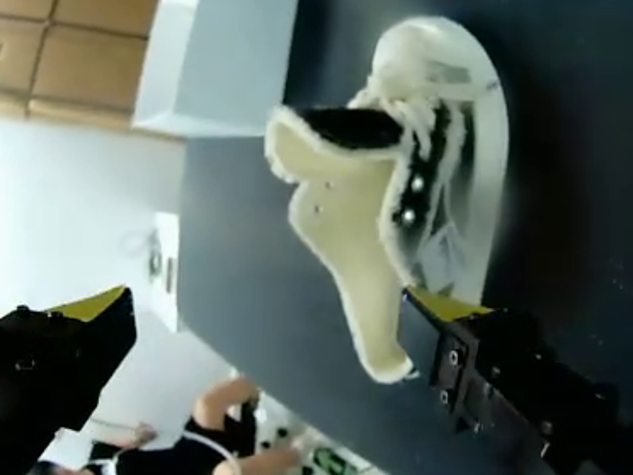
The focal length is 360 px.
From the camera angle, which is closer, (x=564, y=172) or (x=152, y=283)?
(x=564, y=172)

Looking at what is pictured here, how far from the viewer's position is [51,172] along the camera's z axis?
1213 mm

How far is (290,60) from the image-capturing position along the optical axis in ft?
1.419

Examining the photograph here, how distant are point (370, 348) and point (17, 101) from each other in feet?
5.062

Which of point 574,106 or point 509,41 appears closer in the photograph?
point 574,106

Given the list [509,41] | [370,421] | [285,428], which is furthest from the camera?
[285,428]

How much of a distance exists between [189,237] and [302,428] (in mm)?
1281

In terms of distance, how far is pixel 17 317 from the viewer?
6.7 centimetres

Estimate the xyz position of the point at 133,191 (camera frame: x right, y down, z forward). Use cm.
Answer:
(-80.9, -18.3, 144.8)

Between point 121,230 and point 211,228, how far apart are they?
1071 mm

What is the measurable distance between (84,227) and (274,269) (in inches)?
51.51

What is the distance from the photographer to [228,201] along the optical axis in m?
0.565

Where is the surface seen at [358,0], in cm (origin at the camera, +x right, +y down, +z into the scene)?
(5.3, -25.0, 32.7)

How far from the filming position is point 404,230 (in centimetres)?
17.8

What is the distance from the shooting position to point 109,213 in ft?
4.593

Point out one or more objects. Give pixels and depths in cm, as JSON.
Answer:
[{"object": "shoe", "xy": [416, 165], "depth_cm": 17.8}]

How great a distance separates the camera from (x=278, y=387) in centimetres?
42.3

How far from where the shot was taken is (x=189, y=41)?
0.352m
